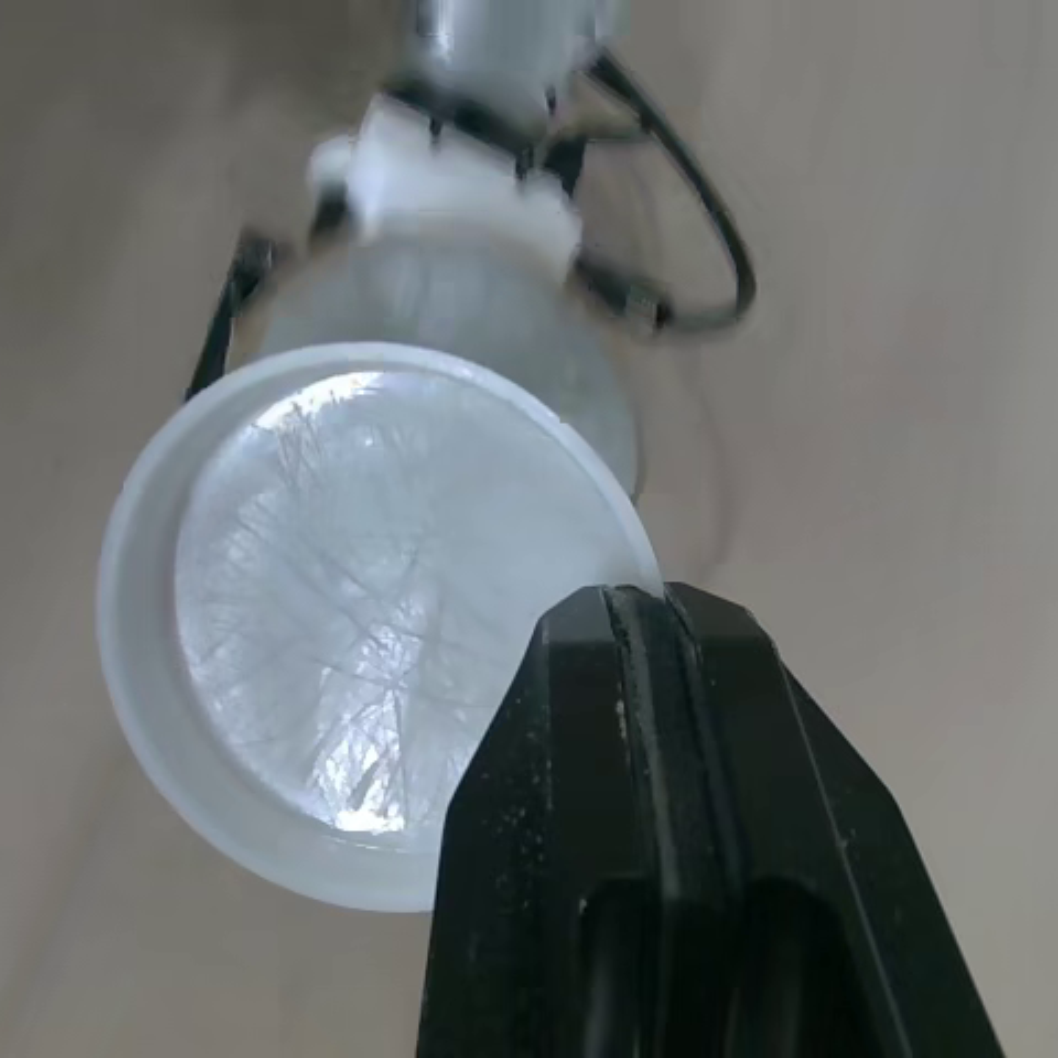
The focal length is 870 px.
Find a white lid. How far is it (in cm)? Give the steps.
Location: (342, 545)
Opposite edges: (187, 816), (503, 381)
Size in pixels = sqrt((503 - 187)^2 + (816 - 381)^2) = 538 px
Actual size: about 6.8 cm
Distance from the camera = focal length * actual size / size in pixels = 870 * 6.8 / 538 = 11.0 cm
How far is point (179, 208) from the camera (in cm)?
25.2
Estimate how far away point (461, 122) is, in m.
0.196
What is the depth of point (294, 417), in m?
0.111
